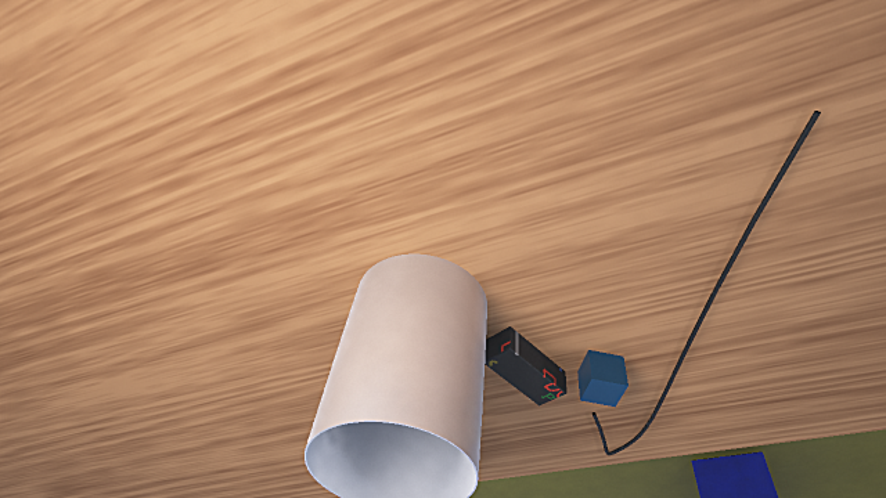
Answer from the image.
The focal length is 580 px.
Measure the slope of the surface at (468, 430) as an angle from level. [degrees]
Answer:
90 deg
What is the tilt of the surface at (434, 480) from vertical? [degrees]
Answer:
0 deg
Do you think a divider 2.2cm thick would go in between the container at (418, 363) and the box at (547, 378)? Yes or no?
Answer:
no
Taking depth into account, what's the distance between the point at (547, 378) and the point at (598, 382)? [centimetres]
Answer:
3.8cm
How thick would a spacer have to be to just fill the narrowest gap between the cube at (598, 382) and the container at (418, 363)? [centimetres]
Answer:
8.6cm
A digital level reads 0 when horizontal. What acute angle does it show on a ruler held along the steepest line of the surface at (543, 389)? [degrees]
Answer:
0 deg
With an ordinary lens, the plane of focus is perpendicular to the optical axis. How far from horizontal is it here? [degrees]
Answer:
40 deg
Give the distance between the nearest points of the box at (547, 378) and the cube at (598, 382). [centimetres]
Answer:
1.0cm
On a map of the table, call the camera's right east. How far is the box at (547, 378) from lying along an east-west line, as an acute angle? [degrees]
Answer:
45 deg
